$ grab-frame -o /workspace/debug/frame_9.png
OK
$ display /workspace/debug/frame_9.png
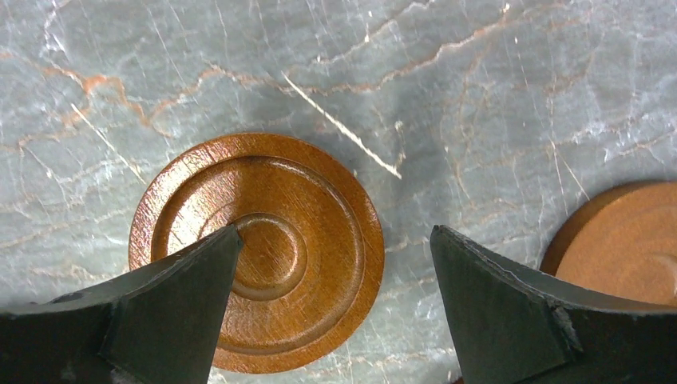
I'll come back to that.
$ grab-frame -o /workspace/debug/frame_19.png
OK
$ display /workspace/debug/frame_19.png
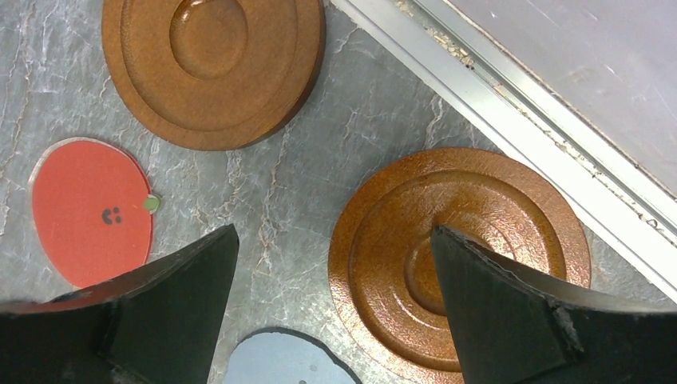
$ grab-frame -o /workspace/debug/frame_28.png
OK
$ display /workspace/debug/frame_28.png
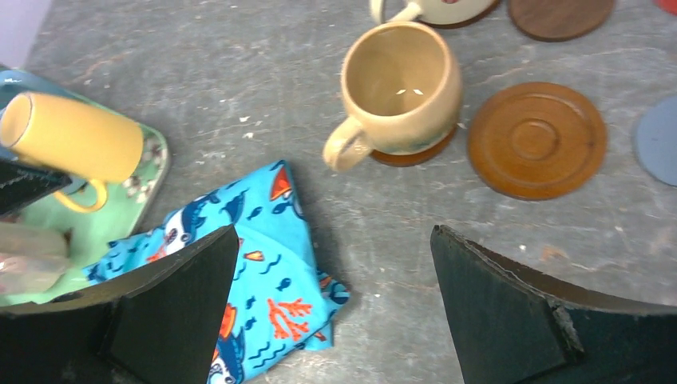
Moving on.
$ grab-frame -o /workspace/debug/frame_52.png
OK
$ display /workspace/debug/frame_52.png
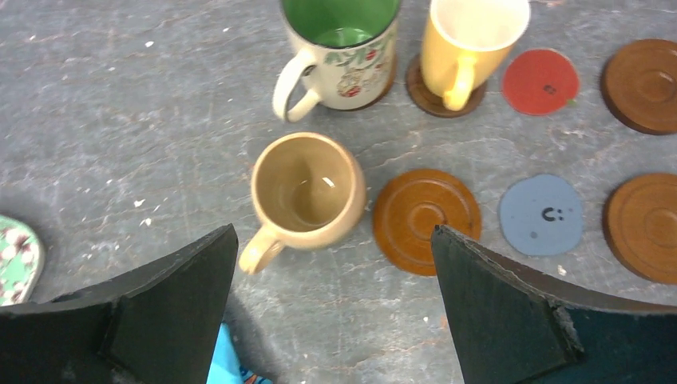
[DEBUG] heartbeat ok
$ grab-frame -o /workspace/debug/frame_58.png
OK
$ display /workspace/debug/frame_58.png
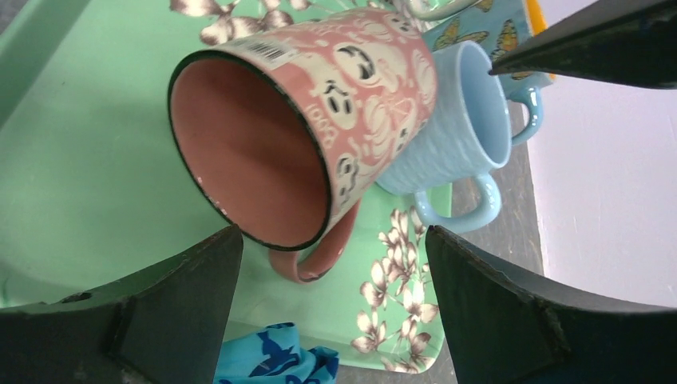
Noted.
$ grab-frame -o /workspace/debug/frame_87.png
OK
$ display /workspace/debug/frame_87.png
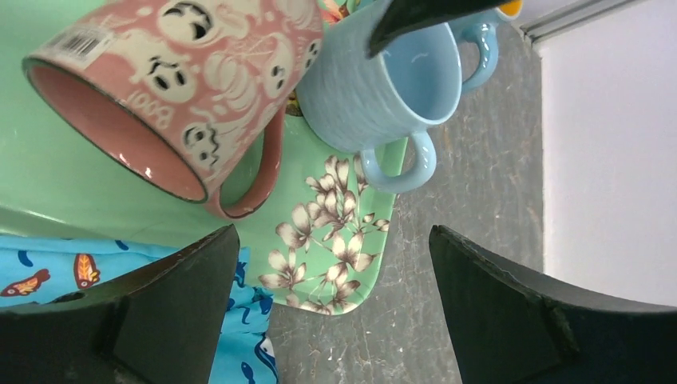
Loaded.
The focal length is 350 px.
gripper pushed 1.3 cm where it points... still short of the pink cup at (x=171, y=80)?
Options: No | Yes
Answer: Yes
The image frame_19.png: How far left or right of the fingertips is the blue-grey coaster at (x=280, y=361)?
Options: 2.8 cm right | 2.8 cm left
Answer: 2.8 cm left
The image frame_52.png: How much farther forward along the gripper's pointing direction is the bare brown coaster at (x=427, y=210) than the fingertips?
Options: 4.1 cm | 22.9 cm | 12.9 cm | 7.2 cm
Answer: 12.9 cm
